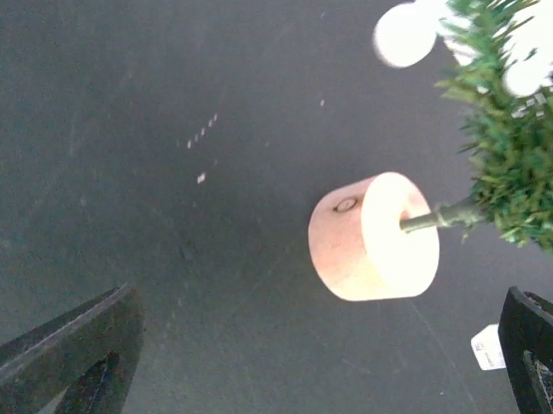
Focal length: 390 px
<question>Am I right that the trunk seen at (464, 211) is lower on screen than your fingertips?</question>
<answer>No</answer>
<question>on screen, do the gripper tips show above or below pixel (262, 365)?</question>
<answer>Above</answer>
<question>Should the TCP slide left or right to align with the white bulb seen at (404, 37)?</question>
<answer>Right</answer>
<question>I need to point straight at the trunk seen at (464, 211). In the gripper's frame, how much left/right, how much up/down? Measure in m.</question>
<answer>Right by 0.079m / down by 0.042m</answer>
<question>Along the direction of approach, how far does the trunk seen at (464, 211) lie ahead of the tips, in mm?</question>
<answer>Roughly 120mm</answer>
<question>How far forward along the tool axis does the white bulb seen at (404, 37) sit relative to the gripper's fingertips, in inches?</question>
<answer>Roughly 1.8in</answer>
